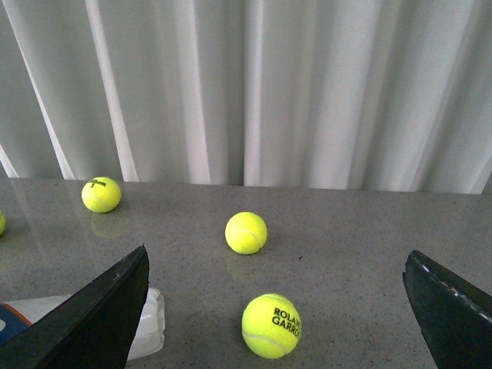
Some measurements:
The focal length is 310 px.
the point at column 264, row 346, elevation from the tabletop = 0.035m
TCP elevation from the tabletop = 0.276m
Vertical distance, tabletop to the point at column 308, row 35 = 0.318m
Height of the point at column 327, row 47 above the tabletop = 0.299m
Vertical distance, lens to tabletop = 0.344m
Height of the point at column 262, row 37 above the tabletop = 0.316m
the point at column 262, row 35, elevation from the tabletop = 0.319m
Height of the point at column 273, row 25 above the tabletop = 0.334m
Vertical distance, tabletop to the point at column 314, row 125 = 0.143m
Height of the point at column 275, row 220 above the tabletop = 0.000m
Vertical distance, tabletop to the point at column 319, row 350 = 0.000m
